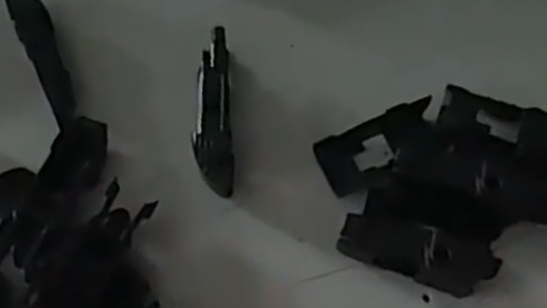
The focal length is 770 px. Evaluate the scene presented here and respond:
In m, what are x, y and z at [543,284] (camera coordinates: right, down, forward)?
(0.103, 0.049, 0.308)

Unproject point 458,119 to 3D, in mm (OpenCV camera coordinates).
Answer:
(75, -15, 324)

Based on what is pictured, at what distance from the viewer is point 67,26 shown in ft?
1.133

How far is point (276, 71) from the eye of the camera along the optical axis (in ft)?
1.138

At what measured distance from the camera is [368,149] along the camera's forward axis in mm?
332

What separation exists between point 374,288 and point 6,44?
195mm

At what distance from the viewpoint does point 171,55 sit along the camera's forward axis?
34.8 centimetres

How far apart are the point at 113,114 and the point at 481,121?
154 mm

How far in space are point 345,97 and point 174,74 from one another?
7.6 centimetres

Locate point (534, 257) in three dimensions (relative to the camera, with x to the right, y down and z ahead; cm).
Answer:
(10.0, 4.0, 30.9)

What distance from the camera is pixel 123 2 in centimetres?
35.7

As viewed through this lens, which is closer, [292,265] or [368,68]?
[292,265]

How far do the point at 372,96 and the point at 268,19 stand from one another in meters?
0.062

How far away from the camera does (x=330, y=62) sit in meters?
0.349

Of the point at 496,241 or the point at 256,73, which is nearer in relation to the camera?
the point at 496,241

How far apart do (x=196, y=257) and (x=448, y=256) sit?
9.6 cm

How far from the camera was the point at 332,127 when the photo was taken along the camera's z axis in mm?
331

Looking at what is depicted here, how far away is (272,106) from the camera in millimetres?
339

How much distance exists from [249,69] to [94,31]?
74 millimetres

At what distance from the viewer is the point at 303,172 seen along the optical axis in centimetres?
32.4
